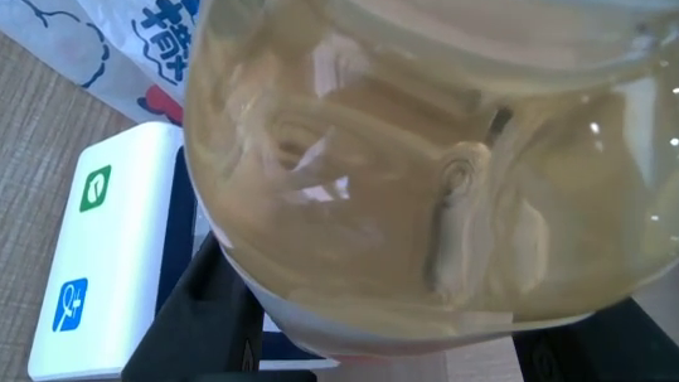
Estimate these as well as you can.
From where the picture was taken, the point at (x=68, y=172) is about 7 in away.
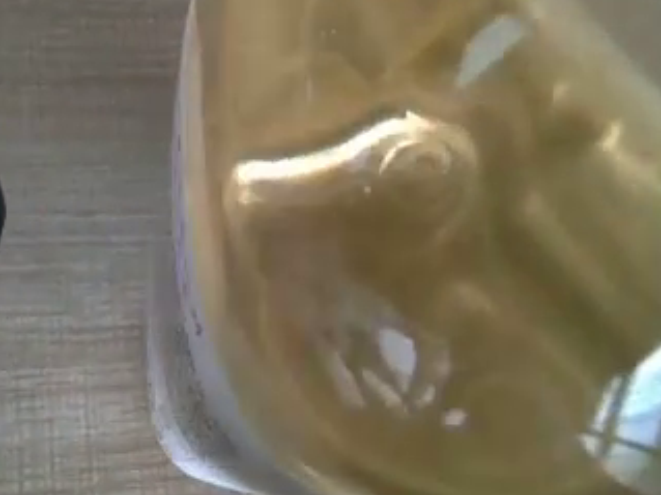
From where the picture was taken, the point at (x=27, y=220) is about 6 in away.
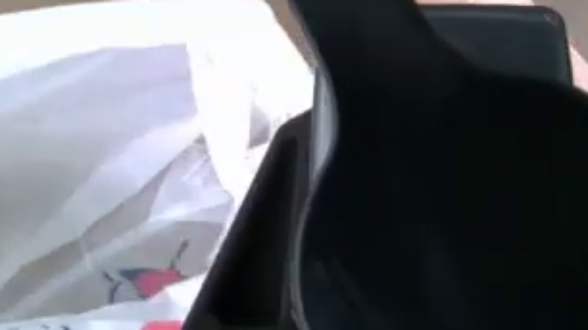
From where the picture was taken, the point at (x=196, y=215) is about 17 in away.
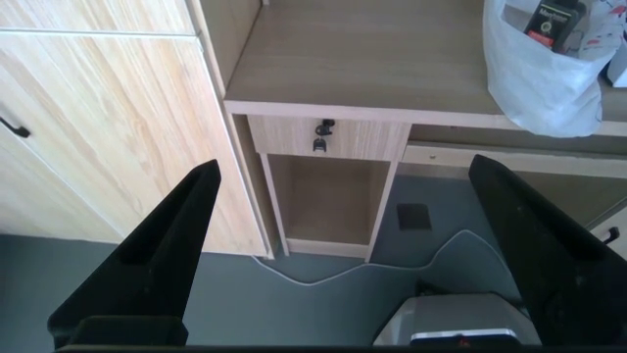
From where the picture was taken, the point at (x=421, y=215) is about 46 in away.
